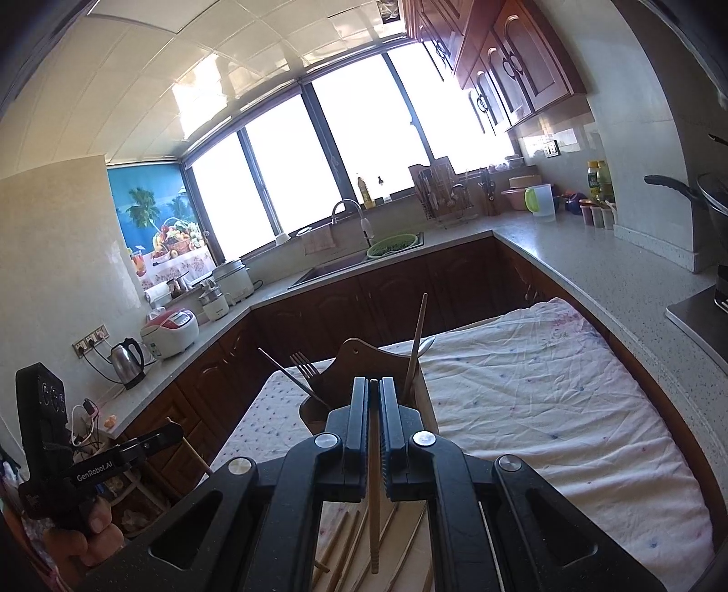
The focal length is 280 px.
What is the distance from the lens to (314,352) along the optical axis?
1.642 m

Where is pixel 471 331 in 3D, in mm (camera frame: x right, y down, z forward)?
(218, 41, 574)

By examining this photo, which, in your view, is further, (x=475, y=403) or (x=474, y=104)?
(x=474, y=104)

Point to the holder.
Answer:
(359, 360)

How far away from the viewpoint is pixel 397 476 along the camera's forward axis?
67 mm

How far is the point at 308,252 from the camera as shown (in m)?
1.957

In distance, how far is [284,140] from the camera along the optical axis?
1.833m

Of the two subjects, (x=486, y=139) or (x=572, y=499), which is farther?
(x=486, y=139)

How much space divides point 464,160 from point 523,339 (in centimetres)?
166.6

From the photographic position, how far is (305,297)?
4.932 feet

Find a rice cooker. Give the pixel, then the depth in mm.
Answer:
(172,329), 1099 mm

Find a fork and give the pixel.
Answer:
(303, 362)

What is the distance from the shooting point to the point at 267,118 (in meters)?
1.764

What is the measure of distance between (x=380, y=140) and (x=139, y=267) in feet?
6.339

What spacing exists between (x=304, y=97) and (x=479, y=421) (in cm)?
231.1

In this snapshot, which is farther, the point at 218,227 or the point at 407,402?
the point at 218,227

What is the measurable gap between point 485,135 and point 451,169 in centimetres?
36.9

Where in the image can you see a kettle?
(127,360)

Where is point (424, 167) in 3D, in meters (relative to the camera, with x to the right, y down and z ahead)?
(0.333, -0.888, 1.530)

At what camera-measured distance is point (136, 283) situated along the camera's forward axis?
1322 mm

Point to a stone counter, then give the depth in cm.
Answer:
[591,268], 50.7 cm

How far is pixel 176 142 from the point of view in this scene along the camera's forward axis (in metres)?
1.639
